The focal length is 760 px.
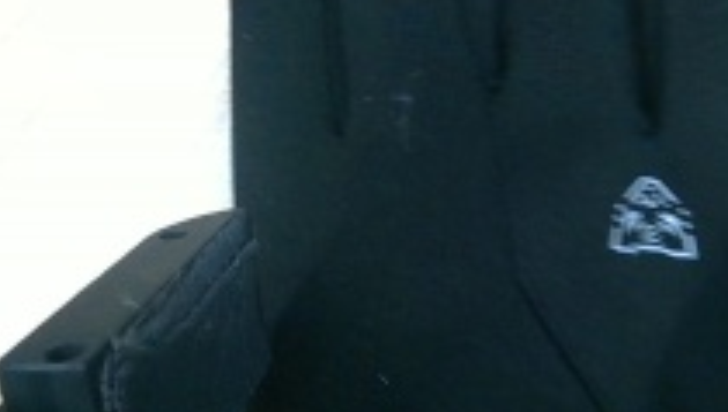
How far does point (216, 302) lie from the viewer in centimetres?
9.2

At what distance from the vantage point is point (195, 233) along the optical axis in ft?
0.31

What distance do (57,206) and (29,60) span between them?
0.03m

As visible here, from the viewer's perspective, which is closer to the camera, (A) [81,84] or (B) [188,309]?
(B) [188,309]

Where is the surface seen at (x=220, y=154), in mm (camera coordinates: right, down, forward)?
(-27, -10, 155)

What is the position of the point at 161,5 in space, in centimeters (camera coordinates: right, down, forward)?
(-4.1, -4.2, 17.2)

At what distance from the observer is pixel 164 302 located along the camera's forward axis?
8.2 cm

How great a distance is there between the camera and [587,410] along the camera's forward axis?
0.351ft

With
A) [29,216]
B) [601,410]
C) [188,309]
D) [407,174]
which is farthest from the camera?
[29,216]

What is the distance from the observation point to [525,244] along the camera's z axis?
0.409ft

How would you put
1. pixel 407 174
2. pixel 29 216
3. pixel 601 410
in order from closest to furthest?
pixel 601 410
pixel 407 174
pixel 29 216

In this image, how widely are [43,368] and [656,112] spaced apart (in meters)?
0.11

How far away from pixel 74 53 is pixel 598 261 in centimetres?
11.4

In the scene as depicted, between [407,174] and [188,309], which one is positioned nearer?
[188,309]

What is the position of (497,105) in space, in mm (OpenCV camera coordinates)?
(25, -19, 141)

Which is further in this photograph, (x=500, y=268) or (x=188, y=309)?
(x=500, y=268)

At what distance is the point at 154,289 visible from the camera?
0.272ft

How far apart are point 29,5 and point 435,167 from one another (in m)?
0.10

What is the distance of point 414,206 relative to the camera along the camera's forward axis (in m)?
0.13

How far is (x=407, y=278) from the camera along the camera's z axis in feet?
0.41

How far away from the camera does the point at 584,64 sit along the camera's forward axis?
14.2cm

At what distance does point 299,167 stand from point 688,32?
79mm

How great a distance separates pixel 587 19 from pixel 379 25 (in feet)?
0.13
